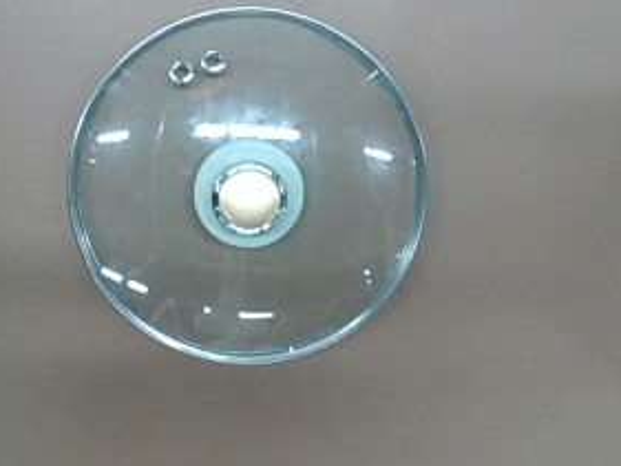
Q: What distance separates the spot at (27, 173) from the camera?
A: About 0.556 m.
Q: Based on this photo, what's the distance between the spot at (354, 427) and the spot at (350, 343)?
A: About 0.061 m.
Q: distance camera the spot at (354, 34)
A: About 0.564 m.
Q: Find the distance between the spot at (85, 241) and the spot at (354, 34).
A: About 0.226 m.
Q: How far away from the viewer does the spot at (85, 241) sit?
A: About 0.566 m.
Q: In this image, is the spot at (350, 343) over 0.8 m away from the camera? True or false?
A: False.
